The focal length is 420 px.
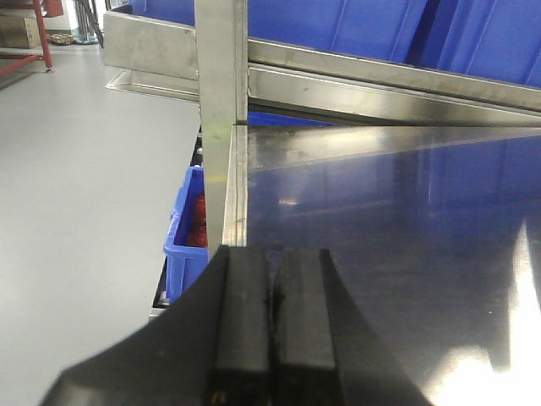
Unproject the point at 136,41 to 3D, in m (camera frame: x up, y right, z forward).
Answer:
(0.187, -0.161, 0.554)

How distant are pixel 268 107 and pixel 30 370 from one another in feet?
3.16

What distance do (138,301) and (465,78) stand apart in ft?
3.52

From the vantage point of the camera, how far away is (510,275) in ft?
0.99

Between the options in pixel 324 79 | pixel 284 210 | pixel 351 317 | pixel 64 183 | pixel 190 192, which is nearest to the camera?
pixel 351 317

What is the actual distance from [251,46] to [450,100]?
290 millimetres

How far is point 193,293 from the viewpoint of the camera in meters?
0.09

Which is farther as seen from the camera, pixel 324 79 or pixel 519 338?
pixel 324 79

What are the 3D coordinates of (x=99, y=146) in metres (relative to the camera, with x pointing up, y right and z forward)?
(0.182, -0.795, 2.091)

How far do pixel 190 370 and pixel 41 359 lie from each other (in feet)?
4.01

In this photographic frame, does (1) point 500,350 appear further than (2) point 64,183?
No

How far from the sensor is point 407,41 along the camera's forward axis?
65.8 cm

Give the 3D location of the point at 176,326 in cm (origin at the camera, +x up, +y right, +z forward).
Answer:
(-2.7, -1.6, 7.9)

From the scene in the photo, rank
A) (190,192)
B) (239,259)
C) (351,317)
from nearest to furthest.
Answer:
(351,317), (239,259), (190,192)

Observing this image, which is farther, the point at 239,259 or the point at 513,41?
the point at 513,41

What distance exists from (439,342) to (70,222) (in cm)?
151.8

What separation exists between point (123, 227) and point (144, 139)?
779mm

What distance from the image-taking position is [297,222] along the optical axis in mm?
355

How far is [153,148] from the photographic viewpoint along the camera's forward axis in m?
2.13

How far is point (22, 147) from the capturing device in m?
2.07

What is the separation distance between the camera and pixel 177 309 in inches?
3.35

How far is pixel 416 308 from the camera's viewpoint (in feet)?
0.90

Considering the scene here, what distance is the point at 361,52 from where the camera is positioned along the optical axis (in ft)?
2.17
